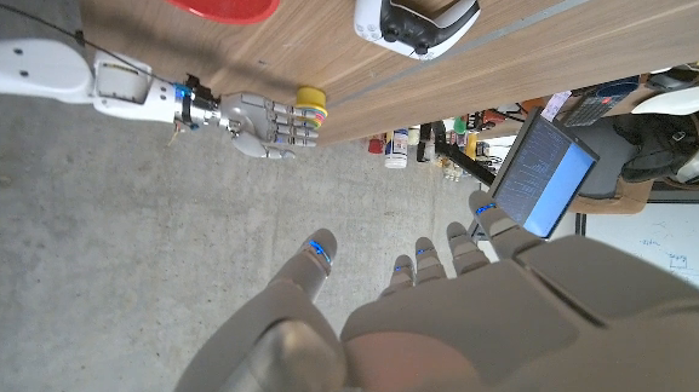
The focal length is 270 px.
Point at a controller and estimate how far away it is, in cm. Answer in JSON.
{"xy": [390, 24], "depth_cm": 33.8}
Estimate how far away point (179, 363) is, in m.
0.89
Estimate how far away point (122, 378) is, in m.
0.80
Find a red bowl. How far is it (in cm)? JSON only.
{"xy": [236, 3], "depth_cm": 33.8}
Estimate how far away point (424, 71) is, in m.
0.53
